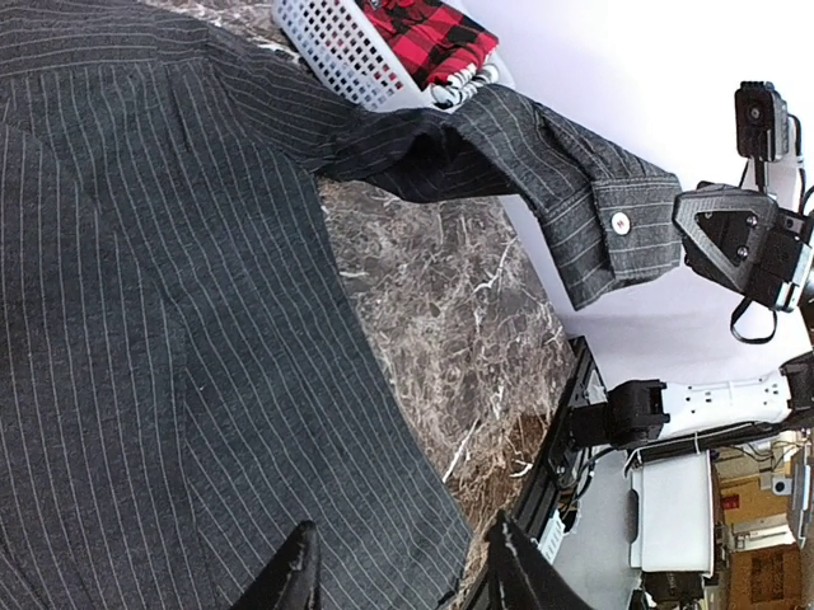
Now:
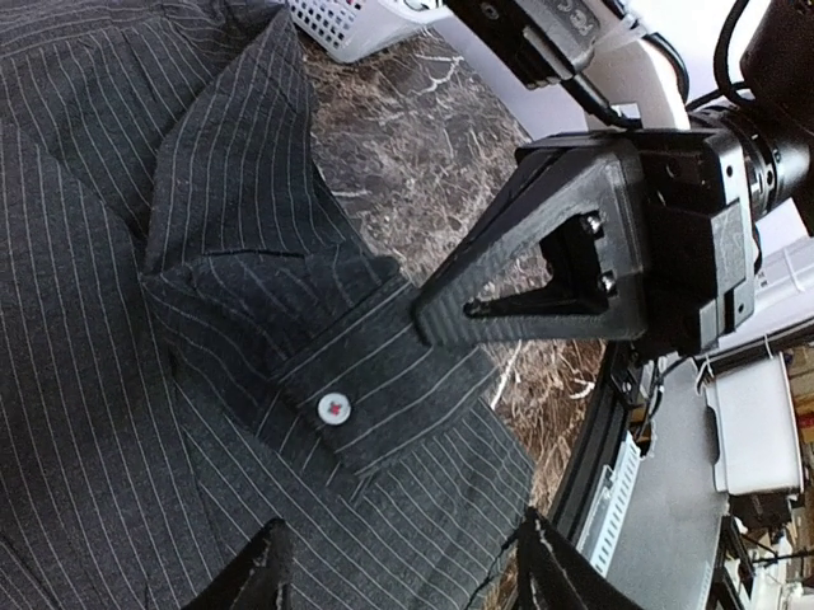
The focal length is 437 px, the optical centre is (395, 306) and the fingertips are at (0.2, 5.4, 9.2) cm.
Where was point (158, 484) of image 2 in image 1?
[163, 528]
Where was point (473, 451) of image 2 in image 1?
[424, 518]
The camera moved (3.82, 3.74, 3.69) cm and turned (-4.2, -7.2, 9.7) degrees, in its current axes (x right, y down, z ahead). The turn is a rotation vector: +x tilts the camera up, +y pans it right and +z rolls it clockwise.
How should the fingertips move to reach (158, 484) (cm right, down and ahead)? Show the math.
Match in image 1: (163, 528)
Lens distortion: large, but it has little effect on this depth
With the camera's turn undone = (163, 528) rotated by (4.2, 7.2, -9.7) degrees = (270, 508)
Parallax in x = 270 - 158 = 112 px
Pixels from centre = 270 - 395 = -125 px
Depth = (focal length * move right - pixels from centre * move ahead) / parallax = (437 * 3.82 - (-125) * 3.69) / 112 = (1669.34 - (-461.25)) / 112 = 2130.59 / 112 = 19.0 cm
Right of the camera ~ -12.3 cm
Down from the camera ~ 9.2 cm
Offset = (right, down, depth) - fingertips = (-12.3, 9.2, 19.0) - (0.2, 5.4, 9.2) = (-12.5, 3.8, 9.8) cm
Is that point where the fingertips would close? no
